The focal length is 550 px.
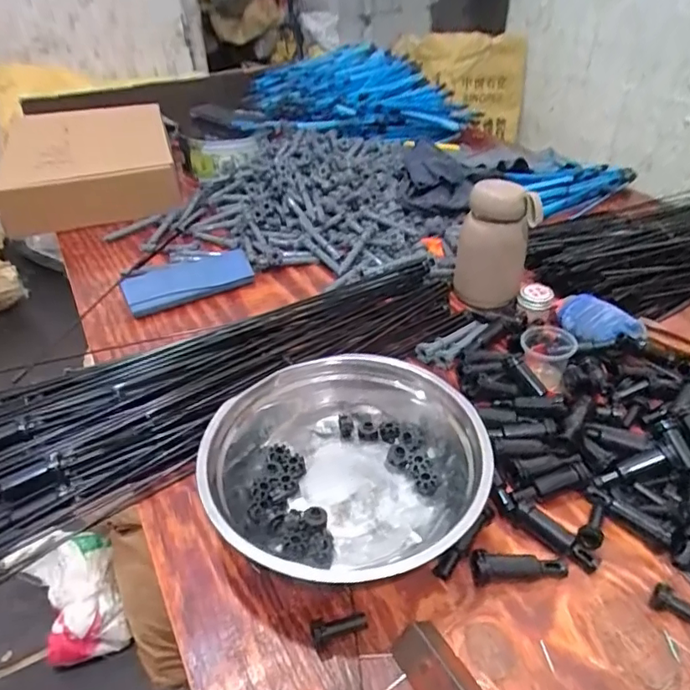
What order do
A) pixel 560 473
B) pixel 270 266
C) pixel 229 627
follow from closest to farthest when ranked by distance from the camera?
pixel 229 627, pixel 560 473, pixel 270 266

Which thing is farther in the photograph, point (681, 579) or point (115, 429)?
point (115, 429)

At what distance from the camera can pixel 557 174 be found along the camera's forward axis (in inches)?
36.60

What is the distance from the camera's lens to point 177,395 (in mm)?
528

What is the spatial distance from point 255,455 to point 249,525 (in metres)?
0.069

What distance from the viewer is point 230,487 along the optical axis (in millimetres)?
460

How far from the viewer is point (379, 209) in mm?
821

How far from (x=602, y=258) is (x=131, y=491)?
0.622 m

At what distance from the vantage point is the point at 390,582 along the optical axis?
0.398 metres

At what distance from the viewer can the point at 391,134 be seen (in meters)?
1.097

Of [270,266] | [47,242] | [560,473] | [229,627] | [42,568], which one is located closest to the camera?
[229,627]

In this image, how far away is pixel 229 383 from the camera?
54.2cm

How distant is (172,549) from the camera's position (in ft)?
1.403

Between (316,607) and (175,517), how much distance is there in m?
0.142

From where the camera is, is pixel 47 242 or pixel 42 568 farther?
pixel 47 242

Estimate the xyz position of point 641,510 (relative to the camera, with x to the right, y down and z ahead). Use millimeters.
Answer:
(235, 131, 434)

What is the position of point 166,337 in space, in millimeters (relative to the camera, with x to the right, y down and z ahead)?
(-207, -9, 633)

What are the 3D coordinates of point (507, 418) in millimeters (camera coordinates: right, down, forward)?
(151, 68, 508)

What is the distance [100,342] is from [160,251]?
0.216m

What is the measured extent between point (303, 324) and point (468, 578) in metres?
0.311

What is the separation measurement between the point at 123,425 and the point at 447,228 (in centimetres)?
53.6

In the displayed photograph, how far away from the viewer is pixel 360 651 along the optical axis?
364mm

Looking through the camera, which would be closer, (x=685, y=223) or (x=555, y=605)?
(x=555, y=605)
